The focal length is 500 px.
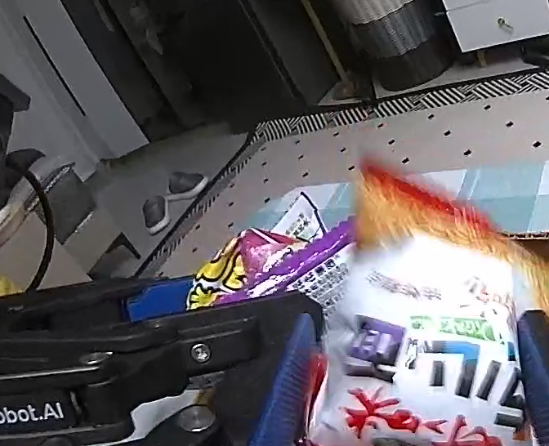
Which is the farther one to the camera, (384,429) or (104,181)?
(104,181)

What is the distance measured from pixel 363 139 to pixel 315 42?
0.625 m

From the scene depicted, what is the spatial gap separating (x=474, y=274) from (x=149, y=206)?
2143 millimetres

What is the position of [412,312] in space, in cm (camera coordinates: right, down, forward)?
(3.0, 2.0, 10.8)

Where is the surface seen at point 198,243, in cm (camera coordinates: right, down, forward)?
(-27.8, 7.2, 179.7)

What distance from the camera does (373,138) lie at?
1.698 meters

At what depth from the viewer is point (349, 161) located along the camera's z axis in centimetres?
165.8

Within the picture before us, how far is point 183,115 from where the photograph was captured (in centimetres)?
264.8

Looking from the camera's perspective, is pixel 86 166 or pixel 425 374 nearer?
pixel 425 374

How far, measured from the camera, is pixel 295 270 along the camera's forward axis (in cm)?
17.8

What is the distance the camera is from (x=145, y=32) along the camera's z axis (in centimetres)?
233.4

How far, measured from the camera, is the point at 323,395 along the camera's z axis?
0.111m

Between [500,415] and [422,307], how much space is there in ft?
0.098

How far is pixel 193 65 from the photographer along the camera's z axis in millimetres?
2319

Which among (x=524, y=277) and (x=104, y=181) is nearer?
(x=524, y=277)

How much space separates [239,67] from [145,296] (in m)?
2.096

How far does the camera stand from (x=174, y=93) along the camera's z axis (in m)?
2.561

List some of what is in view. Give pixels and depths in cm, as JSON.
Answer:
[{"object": "white-and-red noodle bag", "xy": [422, 395], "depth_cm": 10.0}, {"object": "purple bag", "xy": [283, 271], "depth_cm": 18.0}]
